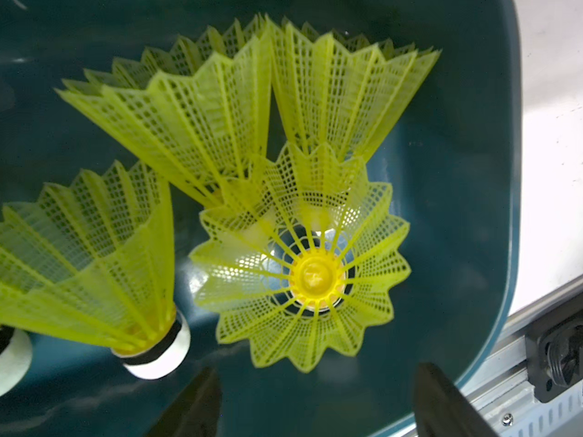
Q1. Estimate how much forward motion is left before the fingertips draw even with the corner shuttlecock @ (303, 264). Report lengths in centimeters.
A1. Around 4.5 centimeters

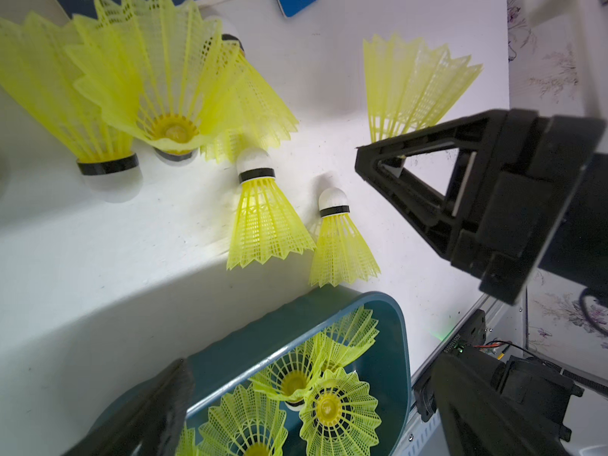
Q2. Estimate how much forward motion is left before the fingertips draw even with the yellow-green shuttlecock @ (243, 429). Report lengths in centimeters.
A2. Around 5.5 centimeters

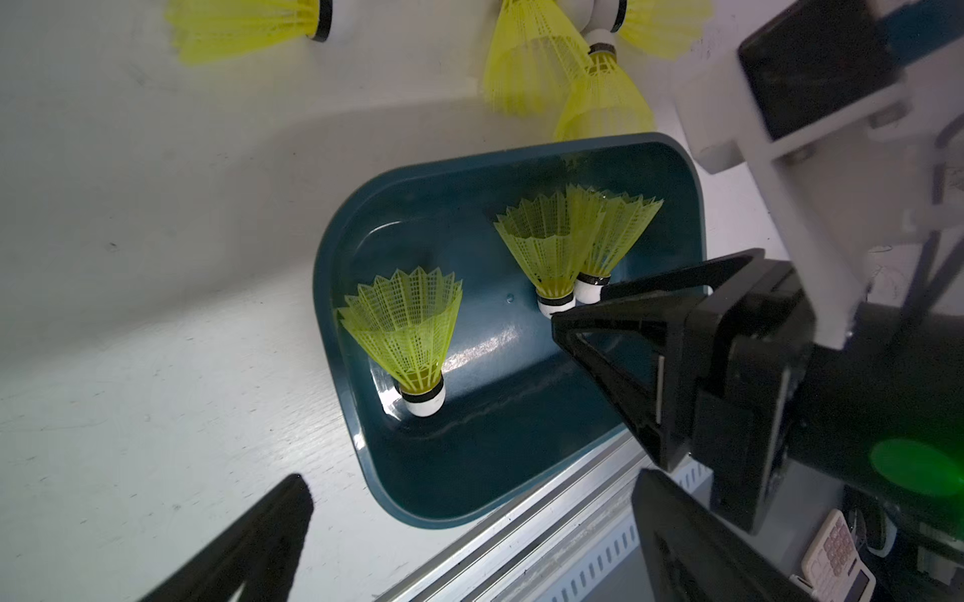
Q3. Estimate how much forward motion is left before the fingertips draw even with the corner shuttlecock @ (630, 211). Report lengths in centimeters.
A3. Around 14.4 centimeters

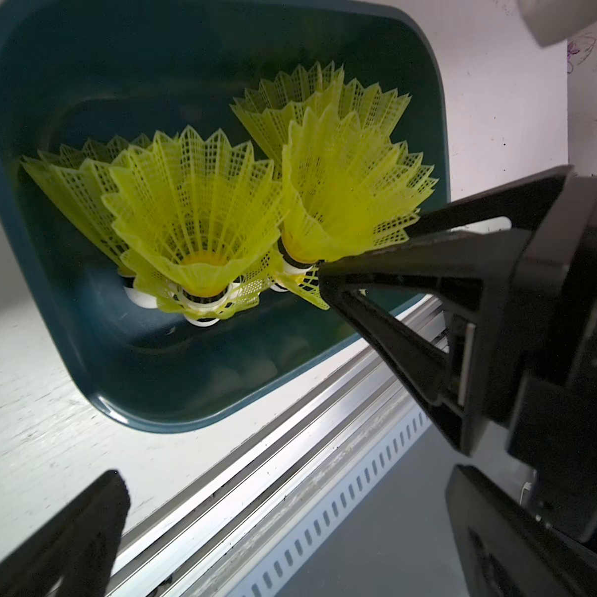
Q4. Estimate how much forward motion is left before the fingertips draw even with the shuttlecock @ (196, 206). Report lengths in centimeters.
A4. Around 8.2 centimeters

